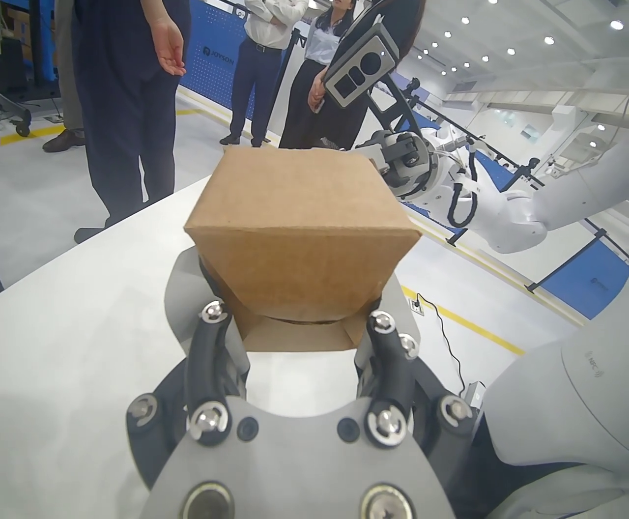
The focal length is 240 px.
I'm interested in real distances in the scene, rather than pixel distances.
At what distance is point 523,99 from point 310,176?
6.278m

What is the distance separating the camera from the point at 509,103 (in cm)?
399.1

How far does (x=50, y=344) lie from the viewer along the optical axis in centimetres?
23.3

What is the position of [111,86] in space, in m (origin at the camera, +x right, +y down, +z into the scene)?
(-0.540, -0.508, 0.622)

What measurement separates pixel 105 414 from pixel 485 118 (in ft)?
20.048

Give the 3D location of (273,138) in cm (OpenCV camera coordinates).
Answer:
(-32.2, -150.8, 280.2)

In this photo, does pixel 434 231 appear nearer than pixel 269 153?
No

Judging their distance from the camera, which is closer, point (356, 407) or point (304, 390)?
point (356, 407)

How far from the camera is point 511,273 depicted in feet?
10.172

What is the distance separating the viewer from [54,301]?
0.264m

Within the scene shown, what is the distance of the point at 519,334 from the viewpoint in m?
2.071

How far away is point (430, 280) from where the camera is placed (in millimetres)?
2149

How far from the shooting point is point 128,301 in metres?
0.309

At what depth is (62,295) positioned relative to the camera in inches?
10.79

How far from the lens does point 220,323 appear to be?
0.083 meters

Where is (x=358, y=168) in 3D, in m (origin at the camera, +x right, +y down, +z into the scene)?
(0.024, -0.039, 0.096)

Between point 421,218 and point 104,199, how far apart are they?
3201mm

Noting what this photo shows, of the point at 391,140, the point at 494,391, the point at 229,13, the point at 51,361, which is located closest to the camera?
the point at 391,140

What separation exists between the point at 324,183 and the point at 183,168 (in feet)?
6.683

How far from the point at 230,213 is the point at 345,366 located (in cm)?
39.4

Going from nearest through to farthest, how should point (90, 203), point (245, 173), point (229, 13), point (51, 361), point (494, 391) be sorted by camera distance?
point (245, 173)
point (51, 361)
point (494, 391)
point (90, 203)
point (229, 13)

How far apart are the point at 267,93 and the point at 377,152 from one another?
2.145 metres

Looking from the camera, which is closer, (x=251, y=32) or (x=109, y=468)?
(x=109, y=468)
